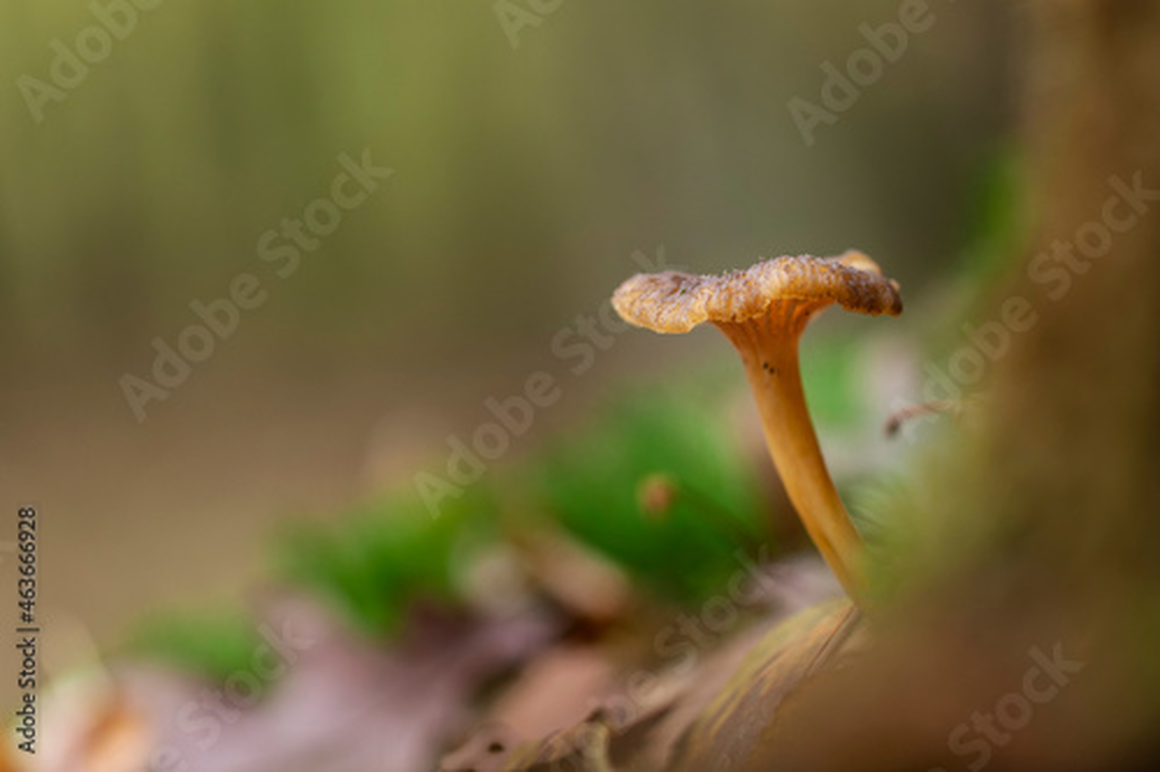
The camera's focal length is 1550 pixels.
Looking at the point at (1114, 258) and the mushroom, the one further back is the mushroom.
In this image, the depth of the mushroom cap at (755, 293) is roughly 7.2 inches.
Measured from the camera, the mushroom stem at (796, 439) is 7.8 inches away.
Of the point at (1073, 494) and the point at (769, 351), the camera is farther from the point at (769, 351).
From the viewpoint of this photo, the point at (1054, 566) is 6.8 inches away.
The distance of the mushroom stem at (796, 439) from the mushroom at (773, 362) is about 0.4 inches.
